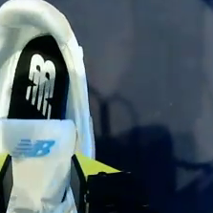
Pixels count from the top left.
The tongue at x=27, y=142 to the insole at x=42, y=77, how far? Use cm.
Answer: 8.1 cm
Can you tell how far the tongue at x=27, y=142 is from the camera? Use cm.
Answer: 11.7 cm
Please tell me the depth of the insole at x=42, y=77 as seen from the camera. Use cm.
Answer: 17.9 cm
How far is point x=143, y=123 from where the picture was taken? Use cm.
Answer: 24.6 cm
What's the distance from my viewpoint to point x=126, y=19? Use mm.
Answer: 249 mm
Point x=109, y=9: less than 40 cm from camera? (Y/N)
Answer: Y
